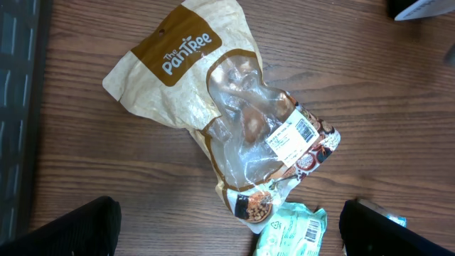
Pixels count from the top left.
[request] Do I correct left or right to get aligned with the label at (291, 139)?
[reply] That's right.
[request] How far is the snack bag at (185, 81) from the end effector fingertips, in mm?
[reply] 133 mm, roughly.
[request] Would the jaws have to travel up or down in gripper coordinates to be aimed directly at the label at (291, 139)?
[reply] To aim directly at the label at (291, 139), the end effector must shift, in its own frame, down.
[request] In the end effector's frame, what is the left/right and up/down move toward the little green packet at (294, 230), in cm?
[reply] Move 7.5 cm to the right and 14.4 cm down.
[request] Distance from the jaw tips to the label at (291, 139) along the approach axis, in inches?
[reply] 5.2 in from the fingertips.
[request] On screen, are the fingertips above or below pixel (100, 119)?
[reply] In the picture, the fingertips are below pixel (100, 119).
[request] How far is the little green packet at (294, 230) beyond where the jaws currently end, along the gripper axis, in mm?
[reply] About 111 mm.
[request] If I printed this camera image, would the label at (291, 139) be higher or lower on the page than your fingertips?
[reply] In the camera image, the label at (291, 139) appears higher than the fingertips.
